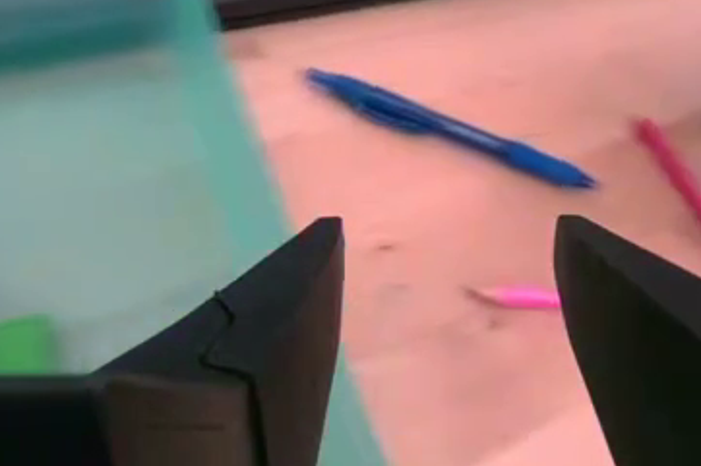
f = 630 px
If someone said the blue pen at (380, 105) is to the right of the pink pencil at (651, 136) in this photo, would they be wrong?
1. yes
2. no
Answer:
1.
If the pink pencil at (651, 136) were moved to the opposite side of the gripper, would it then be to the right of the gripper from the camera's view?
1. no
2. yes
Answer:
1.
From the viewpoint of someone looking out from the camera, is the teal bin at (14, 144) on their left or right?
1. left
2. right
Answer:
1.
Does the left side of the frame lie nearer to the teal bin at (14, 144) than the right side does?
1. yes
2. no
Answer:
1.
